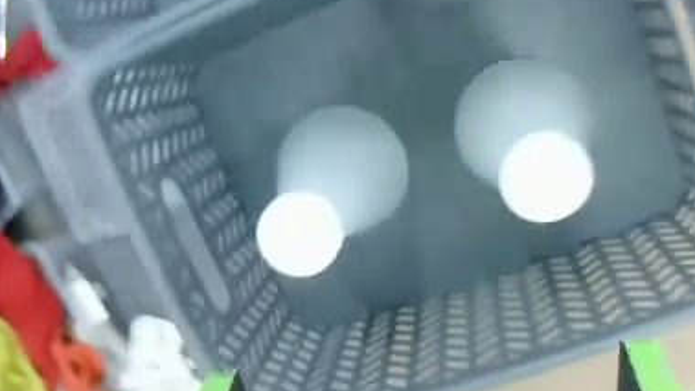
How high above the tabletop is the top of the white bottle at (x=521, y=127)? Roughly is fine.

~6 inches

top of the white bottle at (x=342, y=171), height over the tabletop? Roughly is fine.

~6 inches

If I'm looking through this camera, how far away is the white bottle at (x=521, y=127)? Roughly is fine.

~13 inches

